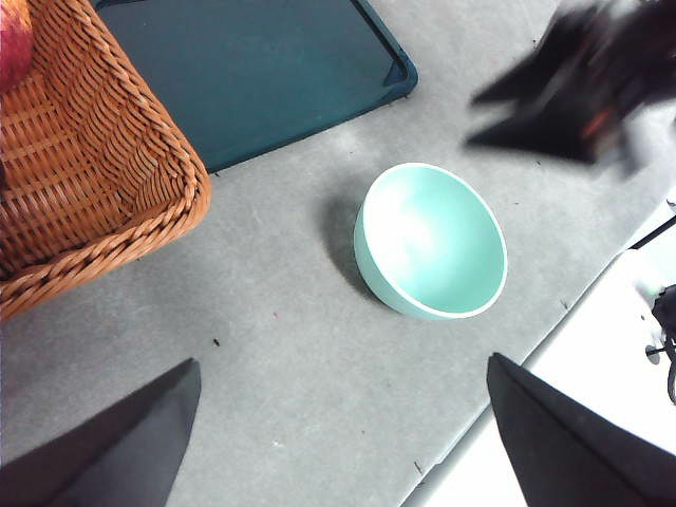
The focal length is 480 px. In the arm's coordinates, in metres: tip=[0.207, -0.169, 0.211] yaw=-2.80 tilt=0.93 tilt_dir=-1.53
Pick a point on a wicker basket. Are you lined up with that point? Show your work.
Wicker basket: at (109, 182)
Going straight down, the gripper lands at: (226, 455)
Error right in the picture ~ -0.095 m
Error up in the picture ~ 0.151 m
Picture right, in the arm's axes = (cos(yaw), sin(yaw)) = (cos(-2.80), sin(-2.80)) = (-0.942, -0.335)
Picture up, in the arm's axes = (-sin(yaw), cos(yaw)) = (0.335, -0.942)
Move = error right * picture right + error up * picture up = -0.095 * (-0.942, -0.335) + 0.151 * (0.335, -0.942) = (0.140, -0.110) m
Goal = tip + move = (0.207, -0.169) + (0.140, -0.110) = (0.347, -0.279) m
Length of the move = sqrt(0.140**2 + (-0.110)**2) = 0.178 m
Lined up (within 0.02 m)? 0.178 >= 0.02, so no
